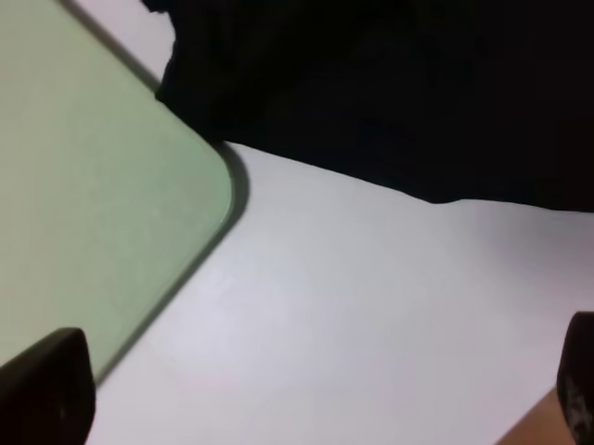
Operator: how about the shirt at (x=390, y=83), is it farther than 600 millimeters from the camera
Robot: No.
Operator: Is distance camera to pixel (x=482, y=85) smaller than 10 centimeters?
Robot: No.
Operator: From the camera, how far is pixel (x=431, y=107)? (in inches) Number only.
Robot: 13.1
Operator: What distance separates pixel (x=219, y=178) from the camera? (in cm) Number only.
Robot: 37.7
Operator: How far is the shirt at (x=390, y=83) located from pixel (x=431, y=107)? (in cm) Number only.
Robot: 2.8
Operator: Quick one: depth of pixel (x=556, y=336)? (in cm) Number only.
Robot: 32.6
